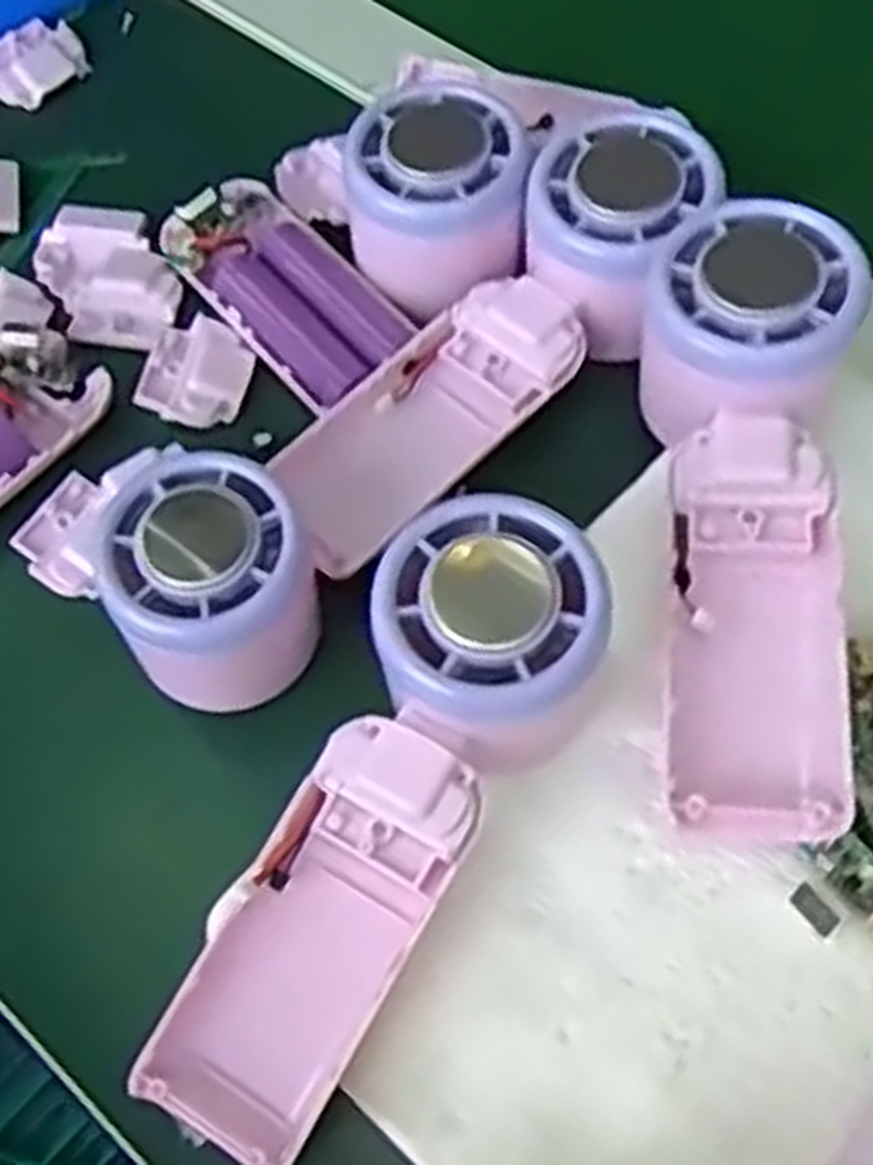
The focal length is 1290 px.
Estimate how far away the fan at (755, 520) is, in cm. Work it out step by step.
Edges: (755, 196), (734, 841)
True size: about 16.9 cm
Apparent size = sqrt((755 - 734)^2 + (841 - 196)^2) = 645 px
Distance = focal length * true size / apparent size = 1290 * 16.9 / 645 = 33.8 cm
